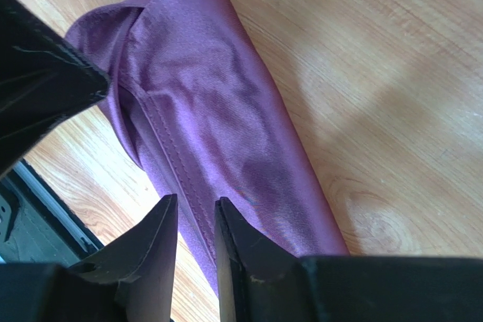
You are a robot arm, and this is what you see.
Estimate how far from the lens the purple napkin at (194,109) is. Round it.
16 centimetres.
